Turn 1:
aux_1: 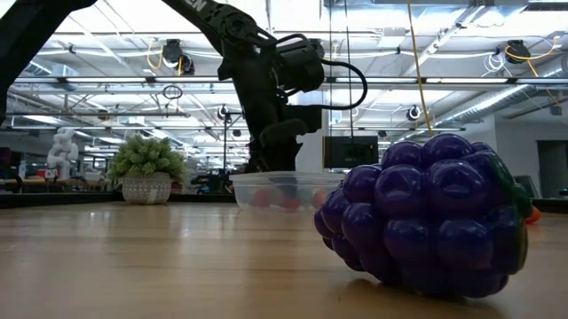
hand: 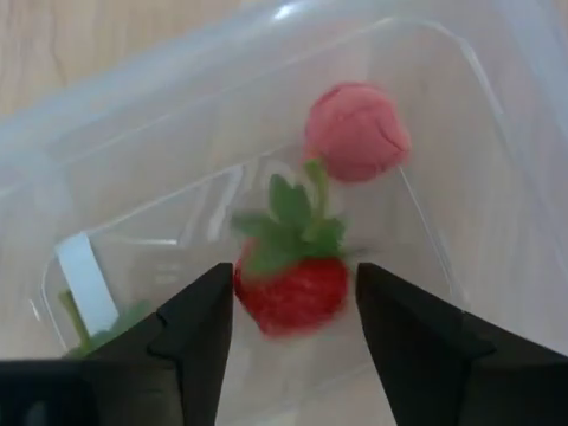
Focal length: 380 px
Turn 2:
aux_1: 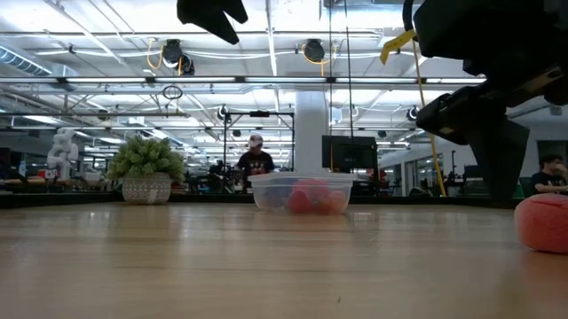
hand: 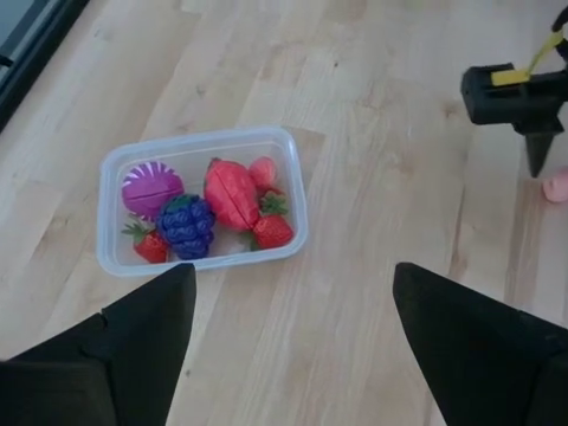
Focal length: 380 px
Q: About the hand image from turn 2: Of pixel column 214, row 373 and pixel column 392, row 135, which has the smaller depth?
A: pixel column 214, row 373
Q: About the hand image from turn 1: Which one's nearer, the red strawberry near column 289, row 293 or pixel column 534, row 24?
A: red strawberry near column 289, row 293
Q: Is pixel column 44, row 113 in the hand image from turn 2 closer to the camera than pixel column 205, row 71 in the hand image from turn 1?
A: No.
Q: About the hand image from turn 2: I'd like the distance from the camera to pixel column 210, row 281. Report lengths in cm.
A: 34
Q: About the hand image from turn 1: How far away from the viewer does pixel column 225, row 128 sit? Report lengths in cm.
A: 13
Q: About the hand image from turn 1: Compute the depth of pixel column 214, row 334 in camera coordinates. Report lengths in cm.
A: 8
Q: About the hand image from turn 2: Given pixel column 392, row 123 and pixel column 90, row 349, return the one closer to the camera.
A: pixel column 90, row 349
